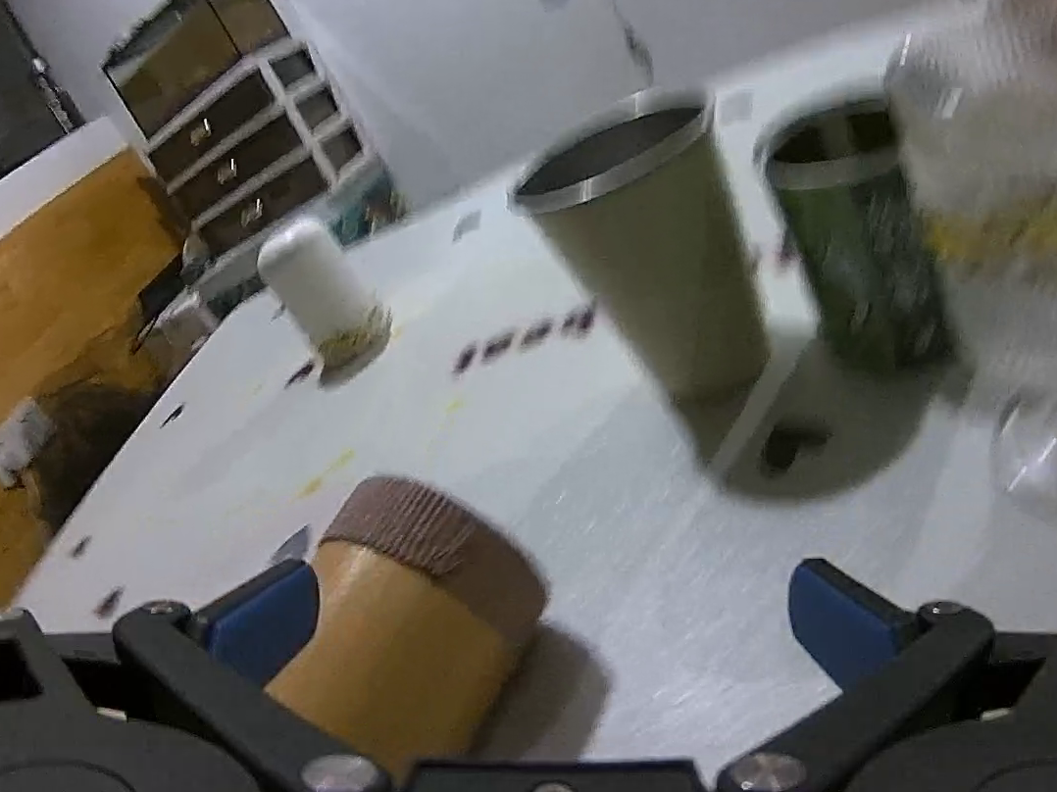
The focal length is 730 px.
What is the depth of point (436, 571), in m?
0.191
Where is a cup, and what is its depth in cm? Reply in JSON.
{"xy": [633, 201], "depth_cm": 23.4}
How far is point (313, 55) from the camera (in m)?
1.253
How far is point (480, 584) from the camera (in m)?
0.196
